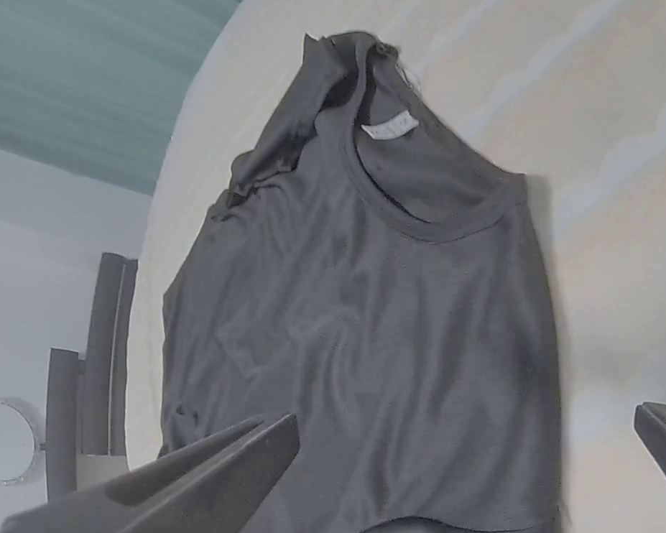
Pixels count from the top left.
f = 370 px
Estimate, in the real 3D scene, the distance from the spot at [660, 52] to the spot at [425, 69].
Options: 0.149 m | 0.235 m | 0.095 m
0.149 m
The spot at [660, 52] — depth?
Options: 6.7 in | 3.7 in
3.7 in
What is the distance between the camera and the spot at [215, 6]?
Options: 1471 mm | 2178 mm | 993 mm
1471 mm
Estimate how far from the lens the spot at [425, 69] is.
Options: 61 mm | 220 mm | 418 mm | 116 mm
220 mm
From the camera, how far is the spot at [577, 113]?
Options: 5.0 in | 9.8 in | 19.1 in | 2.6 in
5.0 in
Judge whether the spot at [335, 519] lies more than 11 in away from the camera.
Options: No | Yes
No
